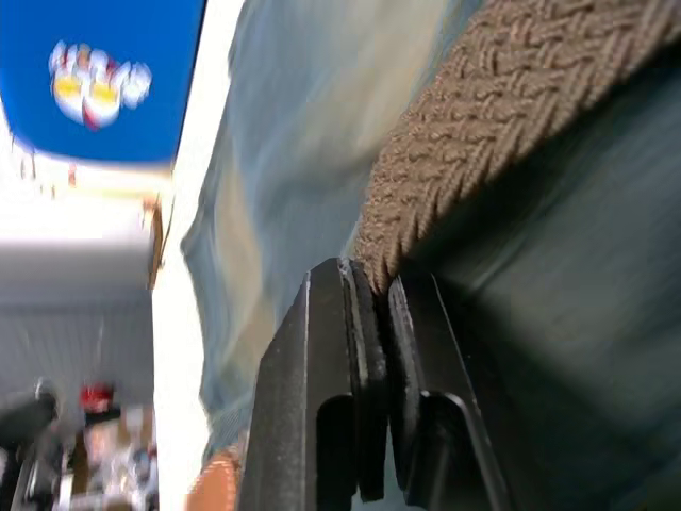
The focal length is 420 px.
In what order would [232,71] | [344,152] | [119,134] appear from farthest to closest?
[119,134]
[232,71]
[344,152]

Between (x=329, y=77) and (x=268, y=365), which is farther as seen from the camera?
(x=329, y=77)

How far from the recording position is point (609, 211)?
64 mm

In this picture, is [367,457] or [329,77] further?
[329,77]

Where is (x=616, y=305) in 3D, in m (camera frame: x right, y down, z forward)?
(0.045, 0.009, 0.067)

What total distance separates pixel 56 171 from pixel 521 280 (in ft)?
2.355

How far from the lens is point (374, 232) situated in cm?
8.4

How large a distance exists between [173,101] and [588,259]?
55.8 cm

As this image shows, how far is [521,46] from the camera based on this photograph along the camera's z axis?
0.205 ft

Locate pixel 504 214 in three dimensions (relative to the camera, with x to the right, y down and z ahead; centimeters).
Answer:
(2.9, -0.7, 7.4)

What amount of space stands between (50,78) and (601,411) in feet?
1.950

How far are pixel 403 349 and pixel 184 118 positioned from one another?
0.568 m

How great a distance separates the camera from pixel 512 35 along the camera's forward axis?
0.210 ft

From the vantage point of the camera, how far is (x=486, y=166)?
0.217 feet

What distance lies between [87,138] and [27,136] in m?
0.069

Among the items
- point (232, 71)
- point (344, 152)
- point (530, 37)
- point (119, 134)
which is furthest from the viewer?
point (119, 134)

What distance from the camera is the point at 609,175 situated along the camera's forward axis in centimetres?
6.3

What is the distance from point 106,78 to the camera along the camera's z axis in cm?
48.2

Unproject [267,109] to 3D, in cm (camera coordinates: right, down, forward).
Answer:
(-4.2, -8.1, 23.4)

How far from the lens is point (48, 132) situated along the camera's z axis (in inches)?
20.63

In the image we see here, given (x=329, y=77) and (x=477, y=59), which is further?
(x=329, y=77)

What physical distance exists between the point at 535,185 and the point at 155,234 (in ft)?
2.595

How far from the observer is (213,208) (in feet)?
1.213
